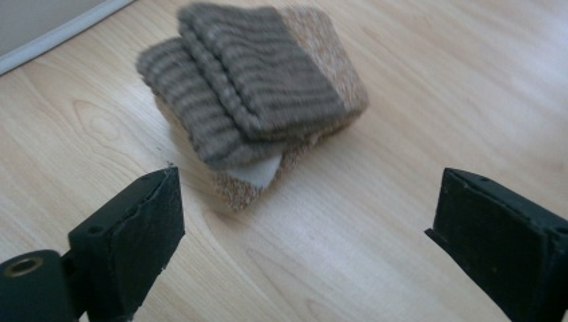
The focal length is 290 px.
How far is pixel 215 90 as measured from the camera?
0.143 m

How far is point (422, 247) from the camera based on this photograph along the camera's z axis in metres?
0.208

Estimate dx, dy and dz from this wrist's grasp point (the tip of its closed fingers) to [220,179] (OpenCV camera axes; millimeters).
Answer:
(-44, 4, 48)

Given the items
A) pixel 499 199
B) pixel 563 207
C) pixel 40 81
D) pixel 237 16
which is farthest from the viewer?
pixel 563 207

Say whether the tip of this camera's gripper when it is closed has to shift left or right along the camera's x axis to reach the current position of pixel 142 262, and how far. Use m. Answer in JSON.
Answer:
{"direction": "left", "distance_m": 0.043}

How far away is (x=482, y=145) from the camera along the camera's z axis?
249 mm

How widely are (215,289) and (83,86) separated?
0.576ft

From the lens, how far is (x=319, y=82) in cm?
16.8

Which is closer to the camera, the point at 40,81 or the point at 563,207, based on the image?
the point at 40,81

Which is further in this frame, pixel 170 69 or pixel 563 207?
pixel 563 207

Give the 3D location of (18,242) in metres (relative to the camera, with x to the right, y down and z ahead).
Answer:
(-0.157, 0.048, 0.171)

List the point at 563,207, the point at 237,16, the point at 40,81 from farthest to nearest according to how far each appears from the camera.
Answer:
the point at 563,207
the point at 40,81
the point at 237,16

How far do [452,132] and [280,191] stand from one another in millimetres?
160

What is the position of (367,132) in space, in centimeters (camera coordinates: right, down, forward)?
(6.9, -2.3, 23.7)

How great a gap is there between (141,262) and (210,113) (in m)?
0.081

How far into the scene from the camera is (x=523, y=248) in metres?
0.063

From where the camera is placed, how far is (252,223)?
0.644ft

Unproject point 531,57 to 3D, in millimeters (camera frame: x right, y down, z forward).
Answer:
(257, -107, 300)

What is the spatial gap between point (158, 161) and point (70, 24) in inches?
5.33

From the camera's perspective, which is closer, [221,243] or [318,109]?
[318,109]

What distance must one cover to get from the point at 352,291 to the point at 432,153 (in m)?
0.129

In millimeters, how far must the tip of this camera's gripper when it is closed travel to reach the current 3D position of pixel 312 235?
98

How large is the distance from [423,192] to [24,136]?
288 millimetres

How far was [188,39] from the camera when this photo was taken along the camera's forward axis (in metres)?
0.146

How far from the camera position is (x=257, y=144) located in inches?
5.53

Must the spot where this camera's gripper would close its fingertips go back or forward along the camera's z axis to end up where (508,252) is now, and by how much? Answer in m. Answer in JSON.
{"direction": "back", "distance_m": 0.045}

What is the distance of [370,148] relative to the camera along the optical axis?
9.14 inches
